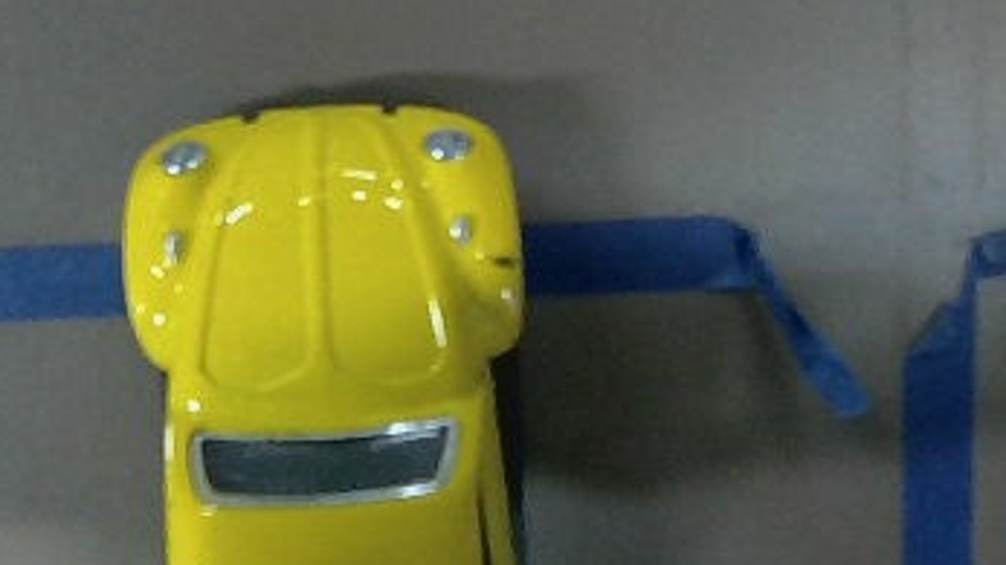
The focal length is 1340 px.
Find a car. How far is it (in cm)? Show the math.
Location: (323, 276)
Edges: (166, 509), (517, 497)
Size in pixels = √((517 − 166)² + (509 − 497)²) = 351 px
Actual size ≈ 4.2 cm
Depth = focal length × actual size / size in pixels = 1340 × 4.2 / 351 = 16.0 cm
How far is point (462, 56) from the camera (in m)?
0.179
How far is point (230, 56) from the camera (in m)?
0.179
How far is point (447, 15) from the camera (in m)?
0.178
